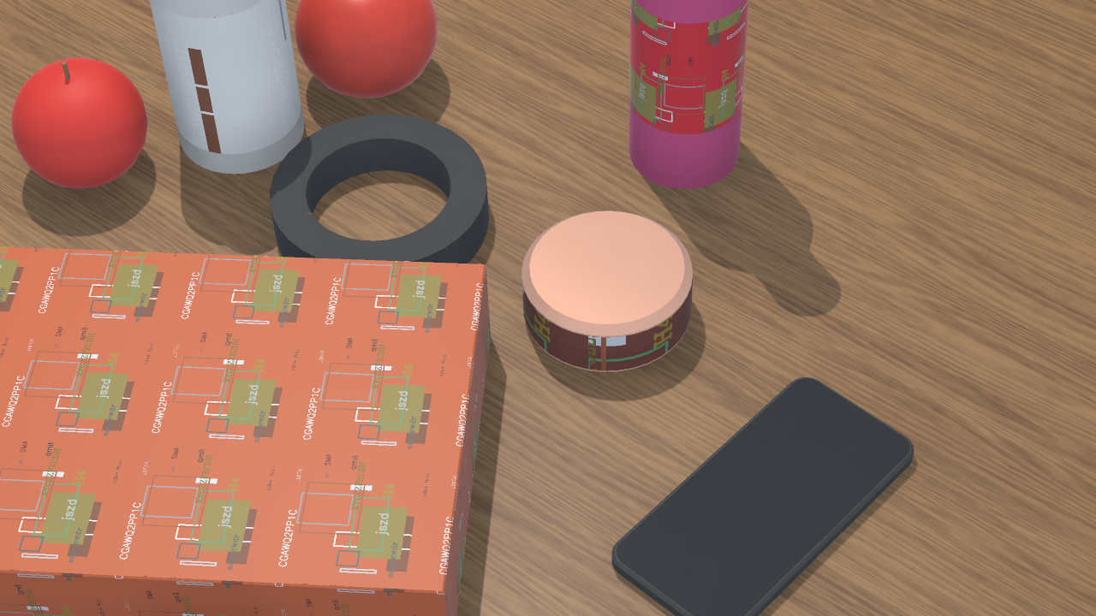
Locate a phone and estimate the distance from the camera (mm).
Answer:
(763, 505), 950 mm

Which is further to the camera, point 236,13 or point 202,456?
point 236,13

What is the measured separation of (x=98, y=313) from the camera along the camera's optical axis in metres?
0.978

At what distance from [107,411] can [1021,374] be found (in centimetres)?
44.0

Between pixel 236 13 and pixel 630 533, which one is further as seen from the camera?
pixel 236 13

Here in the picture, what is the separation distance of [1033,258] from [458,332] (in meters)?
0.311

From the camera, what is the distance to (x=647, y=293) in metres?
1.004

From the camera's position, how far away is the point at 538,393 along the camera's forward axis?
100.9cm

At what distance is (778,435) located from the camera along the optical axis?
38.49 inches

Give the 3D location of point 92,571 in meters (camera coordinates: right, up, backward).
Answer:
(-0.195, -0.113, -0.879)

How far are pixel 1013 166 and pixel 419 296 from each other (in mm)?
344

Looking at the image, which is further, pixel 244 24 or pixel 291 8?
pixel 291 8

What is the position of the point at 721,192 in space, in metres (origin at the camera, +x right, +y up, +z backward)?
(0.093, 0.062, -1.099)

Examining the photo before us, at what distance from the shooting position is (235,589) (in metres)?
0.877

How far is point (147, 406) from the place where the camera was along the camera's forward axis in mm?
939

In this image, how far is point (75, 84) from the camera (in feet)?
3.517

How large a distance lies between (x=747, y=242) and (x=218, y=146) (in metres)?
0.288

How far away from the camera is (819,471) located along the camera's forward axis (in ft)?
3.157
